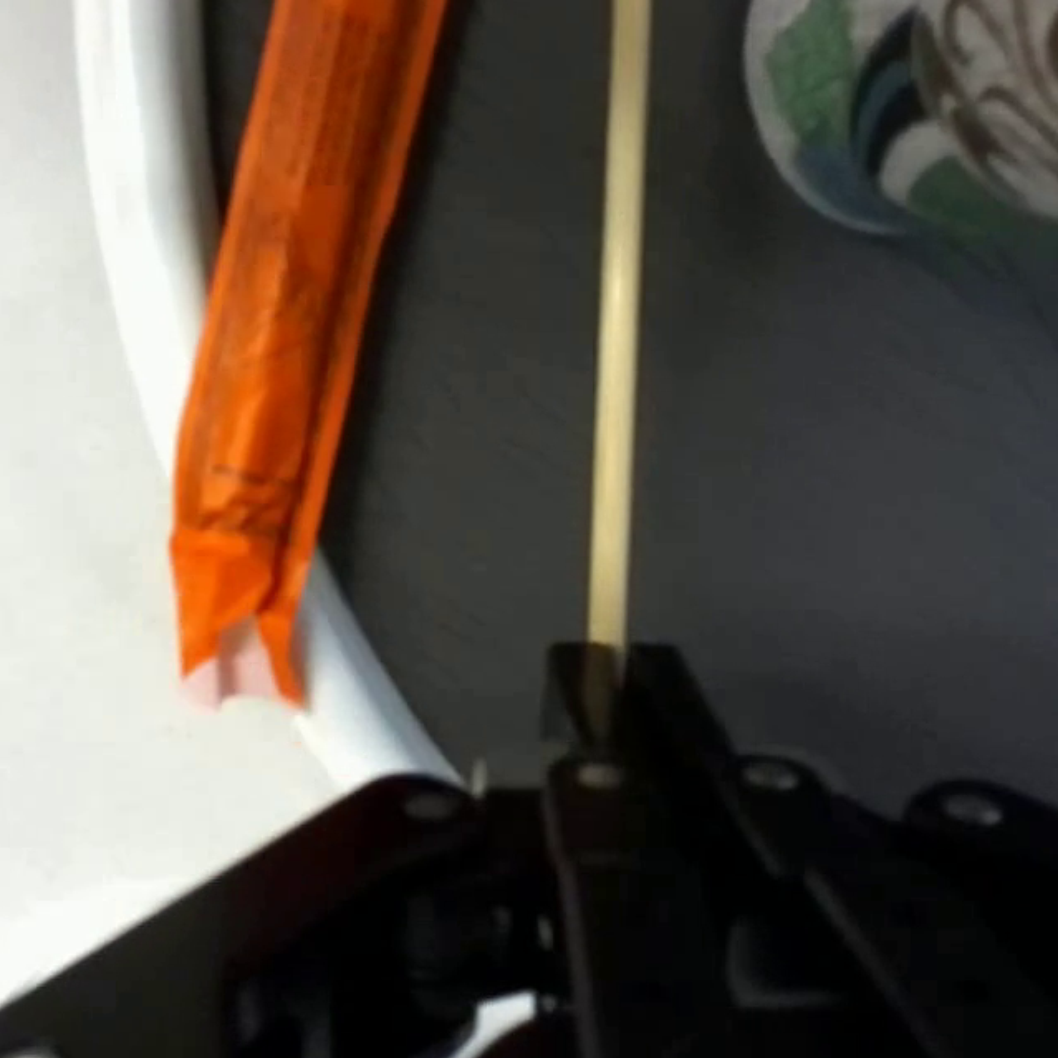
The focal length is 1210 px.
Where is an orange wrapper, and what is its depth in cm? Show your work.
Position in the image: (318, 254)
Edge pixels: (203, 325), (356, 356)
Span in the image = sqrt((356 - 203)^2 + (356 - 325)^2) = 156 px
Actual span: about 2.5 cm
Distance from the camera = focal length * actual span / span in the image = 1210 * 2.5 / 156 = 19.4 cm
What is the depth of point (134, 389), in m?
0.216
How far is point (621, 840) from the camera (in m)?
0.115
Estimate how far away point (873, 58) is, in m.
0.169
